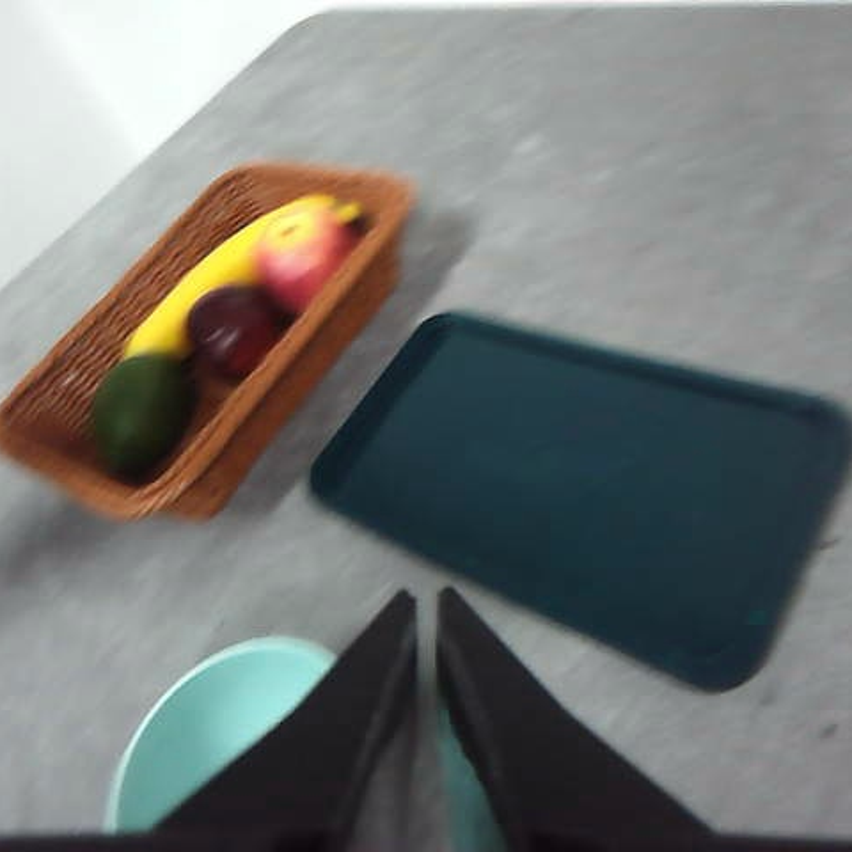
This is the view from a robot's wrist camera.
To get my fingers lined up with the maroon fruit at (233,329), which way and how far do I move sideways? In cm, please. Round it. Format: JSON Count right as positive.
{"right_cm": -12}
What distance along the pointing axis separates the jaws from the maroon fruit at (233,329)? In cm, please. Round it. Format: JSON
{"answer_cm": 40}
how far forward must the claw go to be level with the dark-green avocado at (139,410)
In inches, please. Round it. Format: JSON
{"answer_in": 15}
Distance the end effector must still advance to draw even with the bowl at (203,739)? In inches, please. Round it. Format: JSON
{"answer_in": 8}
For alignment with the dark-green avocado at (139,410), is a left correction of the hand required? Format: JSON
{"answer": true}
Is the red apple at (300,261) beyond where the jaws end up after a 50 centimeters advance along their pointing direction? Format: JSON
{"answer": false}
